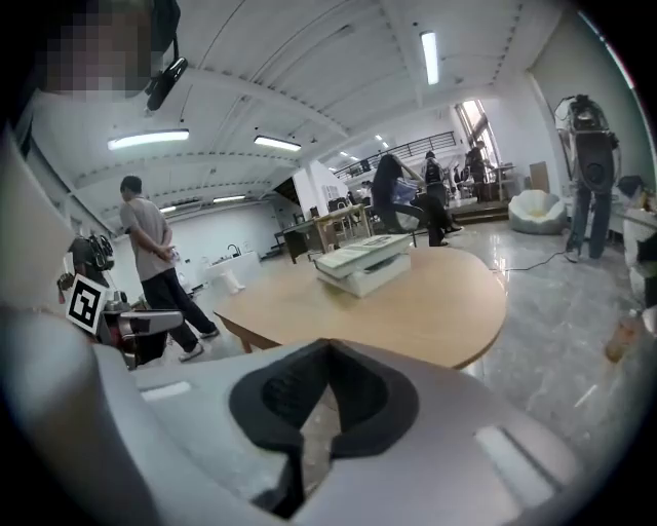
Input: Work out how far the point at (394, 249) is from the camera's viewpoint. [metres]
Output: 0.39 m
Input: Taking depth into account, what's the distance between the point at (296, 165) and the point at (247, 216)? [metres]
Output: 2.31 m
Input: I want to know how far the point at (204, 177) is from the camera. [metres]
Output: 3.16 m
Input: Which is the far one, the point at (200, 347) or the point at (296, 165)?
Output: the point at (296, 165)
